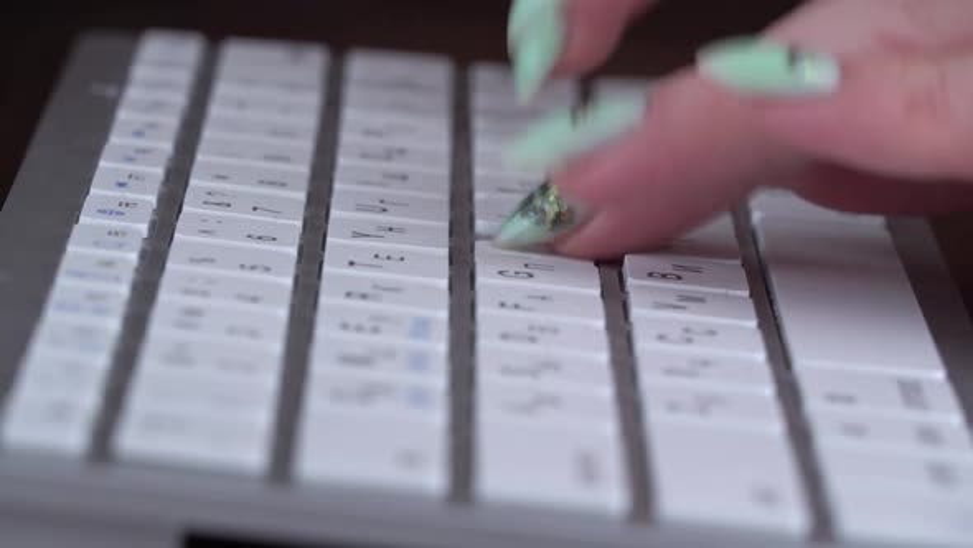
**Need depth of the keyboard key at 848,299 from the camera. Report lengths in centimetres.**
About 24.0 cm

